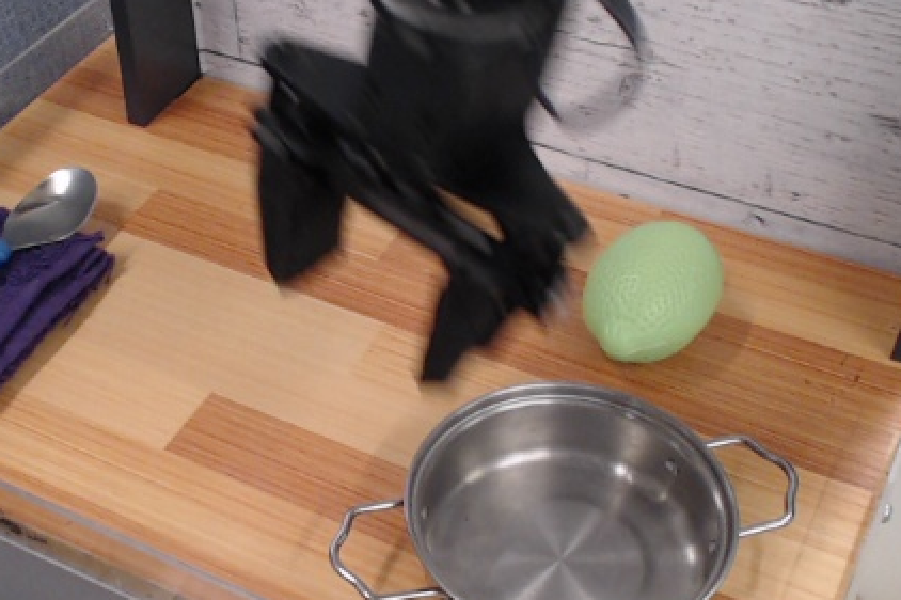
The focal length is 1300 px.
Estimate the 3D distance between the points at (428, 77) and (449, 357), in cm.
7.9
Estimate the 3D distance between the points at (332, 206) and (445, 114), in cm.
7.7
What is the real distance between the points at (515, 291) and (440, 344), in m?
0.027
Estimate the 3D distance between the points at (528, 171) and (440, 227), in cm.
2.7
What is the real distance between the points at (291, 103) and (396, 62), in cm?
4.9
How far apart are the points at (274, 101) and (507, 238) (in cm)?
7.8
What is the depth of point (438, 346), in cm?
34.8
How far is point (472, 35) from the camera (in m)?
0.287
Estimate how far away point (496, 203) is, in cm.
31.8
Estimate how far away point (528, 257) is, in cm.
32.8
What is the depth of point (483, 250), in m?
0.327
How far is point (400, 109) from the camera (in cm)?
31.5
